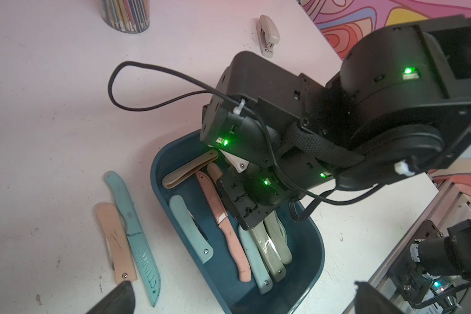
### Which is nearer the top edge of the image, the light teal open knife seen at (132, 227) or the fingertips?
the light teal open knife seen at (132, 227)

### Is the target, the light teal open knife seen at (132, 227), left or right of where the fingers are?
left

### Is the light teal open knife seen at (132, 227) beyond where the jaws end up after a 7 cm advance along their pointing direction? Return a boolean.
true

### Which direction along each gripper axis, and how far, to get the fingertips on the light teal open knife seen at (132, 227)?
left by 13.5 cm / down by 9.9 cm / forward by 15.4 cm

